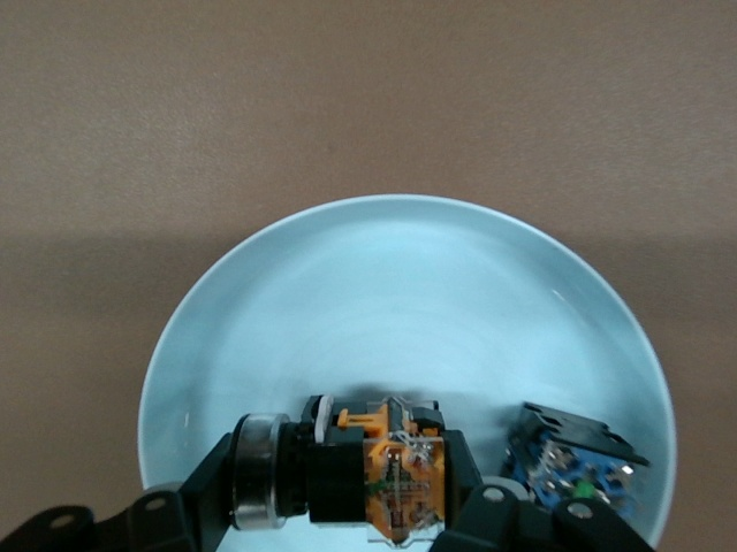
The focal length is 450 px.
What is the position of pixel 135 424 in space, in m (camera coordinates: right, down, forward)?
(-0.093, 0.057, 0.174)

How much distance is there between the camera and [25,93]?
16.0cm

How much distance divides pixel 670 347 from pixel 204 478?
15.9 centimetres

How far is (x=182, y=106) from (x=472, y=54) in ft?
0.334

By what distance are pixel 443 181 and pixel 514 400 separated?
0.267ft

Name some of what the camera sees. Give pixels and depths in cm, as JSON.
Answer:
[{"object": "orange switch", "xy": [371, 472], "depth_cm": 13.1}, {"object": "light blue plate", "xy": [403, 288], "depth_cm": 15.6}]

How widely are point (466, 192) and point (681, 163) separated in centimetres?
7.1

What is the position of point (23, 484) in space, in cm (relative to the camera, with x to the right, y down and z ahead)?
(-14.2, 8.3, 18.1)

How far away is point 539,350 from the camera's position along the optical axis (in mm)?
154

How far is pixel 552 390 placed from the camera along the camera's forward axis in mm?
156

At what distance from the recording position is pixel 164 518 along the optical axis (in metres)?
0.104

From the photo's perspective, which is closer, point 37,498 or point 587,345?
point 587,345

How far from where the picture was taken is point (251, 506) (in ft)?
0.427

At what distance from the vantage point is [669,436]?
142 millimetres

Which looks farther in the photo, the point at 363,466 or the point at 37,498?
the point at 37,498

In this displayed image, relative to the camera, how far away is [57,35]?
15.6 centimetres

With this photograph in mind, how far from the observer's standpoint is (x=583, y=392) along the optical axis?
154 millimetres
